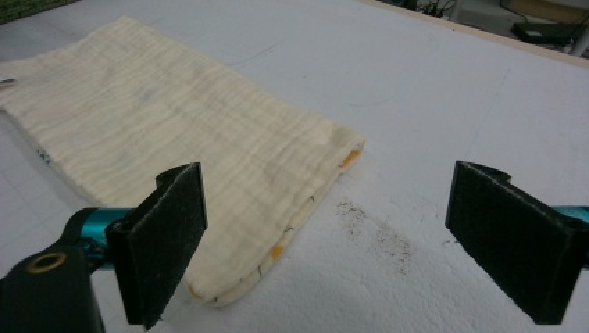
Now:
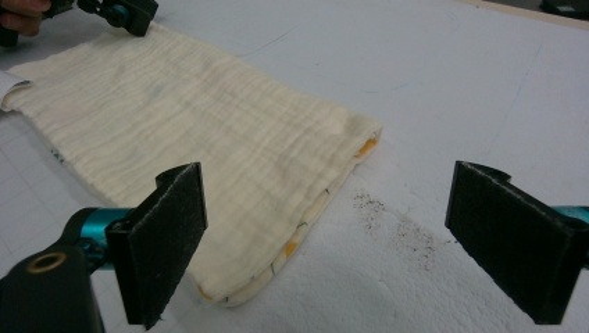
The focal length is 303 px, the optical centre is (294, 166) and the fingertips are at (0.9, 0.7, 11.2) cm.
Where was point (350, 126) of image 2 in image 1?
[335, 138]
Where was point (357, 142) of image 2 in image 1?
[342, 152]
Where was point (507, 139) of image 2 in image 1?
[478, 153]
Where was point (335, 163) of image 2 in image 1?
[321, 171]
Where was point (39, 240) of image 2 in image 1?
[24, 241]
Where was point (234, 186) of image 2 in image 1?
[223, 191]
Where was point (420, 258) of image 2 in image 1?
[397, 263]
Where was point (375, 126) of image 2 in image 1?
[359, 139]
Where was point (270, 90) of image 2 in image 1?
[259, 100]
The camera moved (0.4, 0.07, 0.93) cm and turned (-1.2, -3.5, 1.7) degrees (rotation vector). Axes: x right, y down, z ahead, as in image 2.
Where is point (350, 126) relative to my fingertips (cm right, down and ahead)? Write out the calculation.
Match in image 1: (335, 138)
Lens distortion: small
With the camera's turn undone = (335, 138) rotated by (1.2, 3.5, -1.7) degrees = (353, 130)
Disparity in y = 130 - 126 = 4 px, too small to triangulate
Depth by eye ≈ 20.0 cm
Right of the camera = (x - centre x) × depth / focal length = (350 - 294) × 20.0 / 303 = 3.7 cm
Down from the camera = (y - centre y) × depth / focal length = (126 - 166) × 20.0 / 303 = -2.6 cm
From the fingertips = (right, down, depth) - fingertips = (3.7, -2.6, 20.0) - (0.9, 0.7, 11.2) = (2.8, -3.3, 8.8) cm
Would closing now pinch that exact spot? no
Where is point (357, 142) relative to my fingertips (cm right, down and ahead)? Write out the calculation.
Match in image 1: (342, 152)
Lens distortion: small
With the camera's turn undone = (342, 152) rotated by (1.2, 3.5, -1.7) degrees = (361, 144)
Disparity in x = 361 - 357 = 4 px, too small to triangulate
Depth by eye ≈ 18.5 cm
Right of the camera = (x - centre x) × depth / focal length = (357 - 294) × 18.5 / 303 = 3.8 cm
Down from the camera = (y - centre y) × depth / focal length = (142 - 166) × 18.5 / 303 = -1.5 cm
From the fingertips = (right, down, depth) - fingertips = (3.8, -1.5, 18.5) - (0.9, 0.7, 11.2) = (2.9, -2.2, 7.3) cm
Would closing now pinch that exact spot? no
